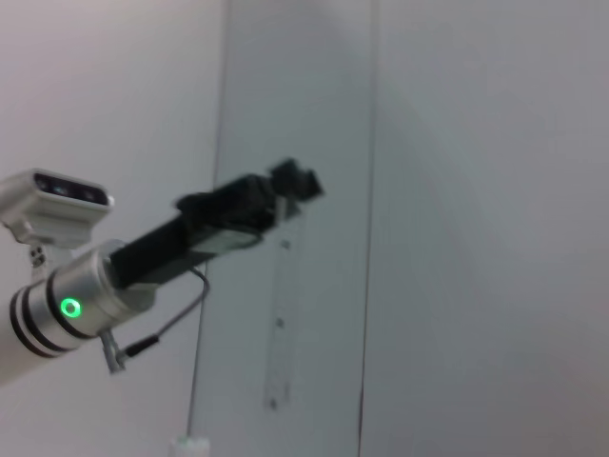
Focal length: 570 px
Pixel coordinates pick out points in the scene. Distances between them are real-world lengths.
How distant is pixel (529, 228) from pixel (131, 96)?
0.656 meters.
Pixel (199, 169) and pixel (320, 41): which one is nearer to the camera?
Pixel (320, 41).
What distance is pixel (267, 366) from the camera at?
0.826 meters.
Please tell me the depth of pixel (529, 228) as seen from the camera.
0.565 meters.
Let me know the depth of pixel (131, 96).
0.932 meters.
